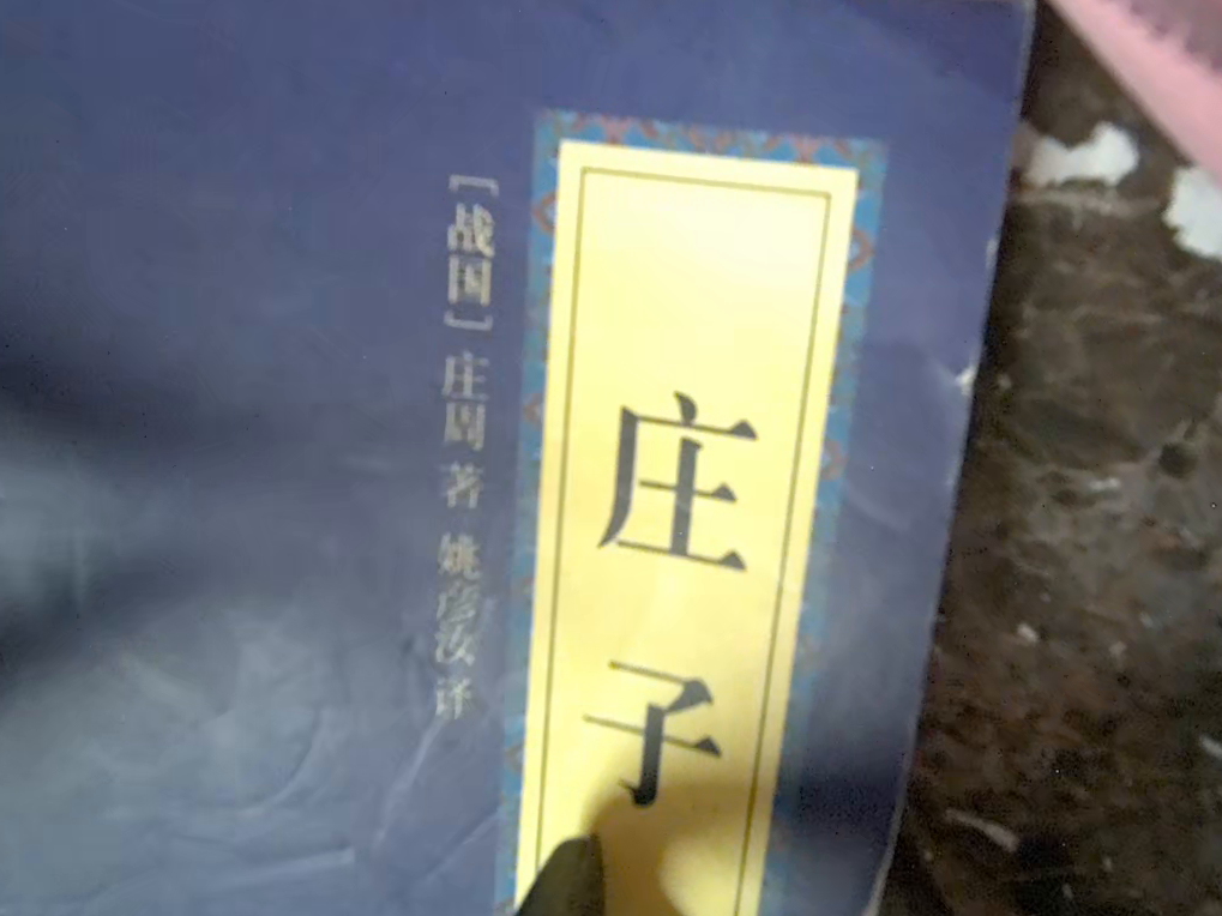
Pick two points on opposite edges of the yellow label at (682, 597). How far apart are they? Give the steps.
Actual span ≈ 3.0 cm
Endpoints: (534, 583), (799, 609)
Apparent span = sqrt((799 - 534)^2 + (609 - 583)^2) = 266 px
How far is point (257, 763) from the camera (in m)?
0.11
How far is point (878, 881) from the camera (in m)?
0.08
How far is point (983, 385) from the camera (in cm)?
8.7
